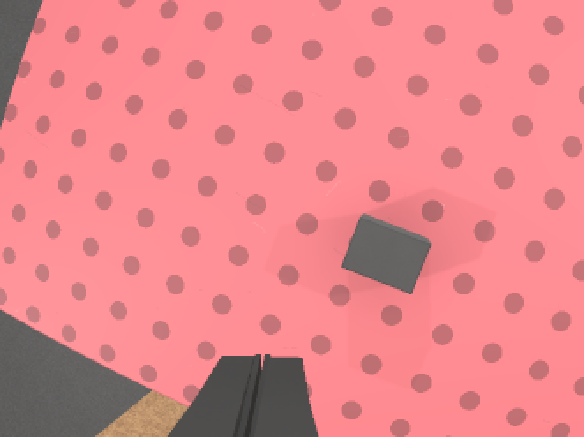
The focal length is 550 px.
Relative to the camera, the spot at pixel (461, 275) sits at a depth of 0.330 m.
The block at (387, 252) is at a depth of 0.297 m.
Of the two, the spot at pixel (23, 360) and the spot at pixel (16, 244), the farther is the spot at pixel (23, 360).
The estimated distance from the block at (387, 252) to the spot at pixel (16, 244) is 0.278 m.
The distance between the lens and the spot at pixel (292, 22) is 0.341 m.
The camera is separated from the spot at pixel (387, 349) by 0.341 m.
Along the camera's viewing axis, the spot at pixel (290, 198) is 0.347 m out.
